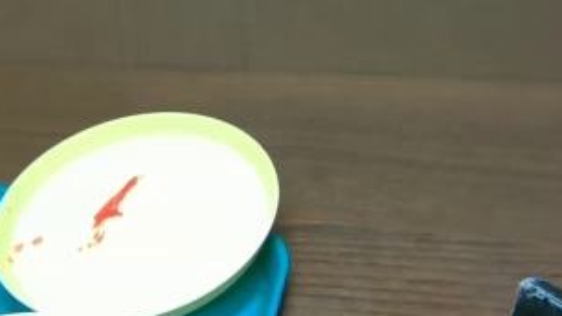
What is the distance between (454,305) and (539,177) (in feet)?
0.515

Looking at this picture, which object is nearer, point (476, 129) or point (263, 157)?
point (263, 157)

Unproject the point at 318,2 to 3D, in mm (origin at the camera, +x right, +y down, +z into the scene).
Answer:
(38, -160, 607)

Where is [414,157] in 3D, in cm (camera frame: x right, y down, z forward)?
(10.5, -0.2, 49.2)

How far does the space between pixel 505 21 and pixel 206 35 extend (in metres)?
0.304

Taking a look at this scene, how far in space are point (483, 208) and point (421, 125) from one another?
121 millimetres

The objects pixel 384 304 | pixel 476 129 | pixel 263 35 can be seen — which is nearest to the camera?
pixel 384 304

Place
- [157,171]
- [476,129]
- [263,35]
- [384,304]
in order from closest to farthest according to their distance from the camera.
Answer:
[384,304] → [157,171] → [476,129] → [263,35]

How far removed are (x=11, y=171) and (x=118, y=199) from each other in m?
0.134

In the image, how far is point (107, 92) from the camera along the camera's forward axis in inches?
24.24

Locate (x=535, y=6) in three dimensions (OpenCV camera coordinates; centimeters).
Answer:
(23.8, -14.3, 57.1)

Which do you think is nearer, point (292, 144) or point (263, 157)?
point (263, 157)

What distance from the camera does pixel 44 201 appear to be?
40.7 centimetres

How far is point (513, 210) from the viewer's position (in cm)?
42.8

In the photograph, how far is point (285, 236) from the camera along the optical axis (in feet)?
1.347

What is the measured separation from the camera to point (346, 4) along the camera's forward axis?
603 mm

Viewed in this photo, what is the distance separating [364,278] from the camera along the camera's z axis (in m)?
0.376

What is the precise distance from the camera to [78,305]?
1.108ft

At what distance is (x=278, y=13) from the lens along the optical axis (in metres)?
0.620

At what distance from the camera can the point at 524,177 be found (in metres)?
0.463

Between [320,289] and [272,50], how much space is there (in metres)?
0.336

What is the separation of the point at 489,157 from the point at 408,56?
169mm

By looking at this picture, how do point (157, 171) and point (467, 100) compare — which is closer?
point (157, 171)
